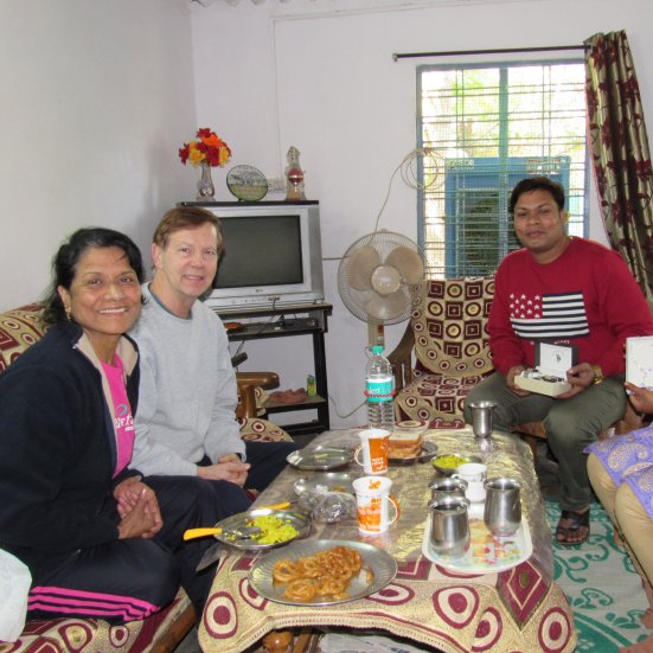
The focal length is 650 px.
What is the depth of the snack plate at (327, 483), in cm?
201.6
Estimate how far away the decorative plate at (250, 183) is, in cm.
437.1
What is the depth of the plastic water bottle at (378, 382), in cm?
266.4
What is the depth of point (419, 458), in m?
2.189
